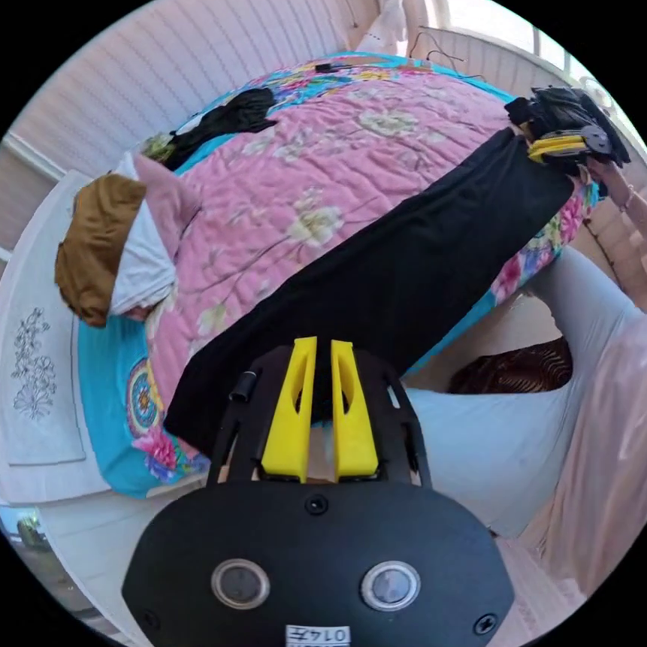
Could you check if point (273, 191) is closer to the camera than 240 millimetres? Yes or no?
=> No
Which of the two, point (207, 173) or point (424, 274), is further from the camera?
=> Point (207, 173)
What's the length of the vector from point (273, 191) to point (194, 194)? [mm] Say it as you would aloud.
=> Two hundred thirty-six millimetres
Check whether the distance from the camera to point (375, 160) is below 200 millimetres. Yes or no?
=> No
